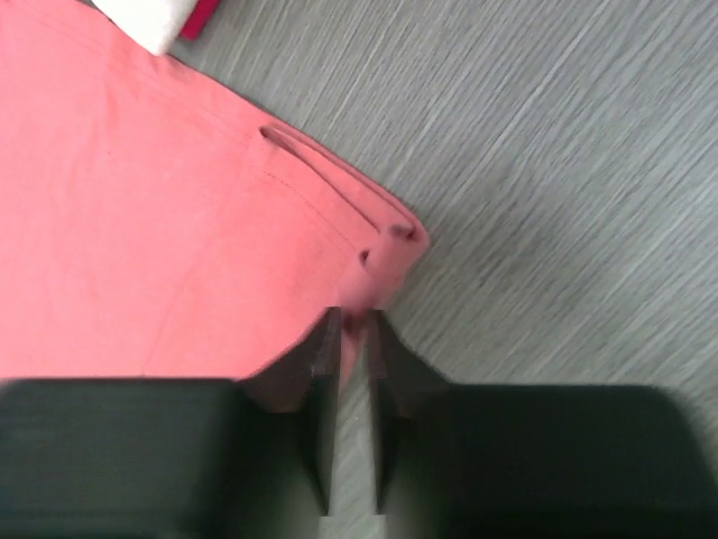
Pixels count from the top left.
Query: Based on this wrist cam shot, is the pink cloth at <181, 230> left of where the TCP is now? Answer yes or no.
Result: yes
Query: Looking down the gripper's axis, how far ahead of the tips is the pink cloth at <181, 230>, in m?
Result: 0.096
